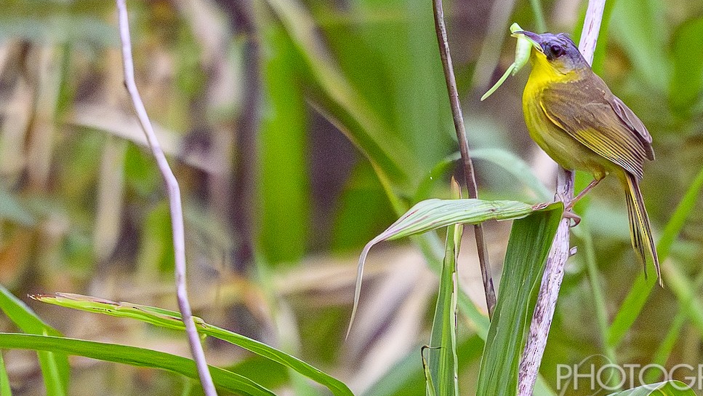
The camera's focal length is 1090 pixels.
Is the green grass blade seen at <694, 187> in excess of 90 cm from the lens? No.
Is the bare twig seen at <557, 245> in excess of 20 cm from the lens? Yes.
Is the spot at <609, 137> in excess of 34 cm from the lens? Yes.
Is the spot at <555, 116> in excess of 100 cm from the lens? No.
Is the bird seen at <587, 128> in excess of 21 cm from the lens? Yes.
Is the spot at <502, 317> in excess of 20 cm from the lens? Yes.
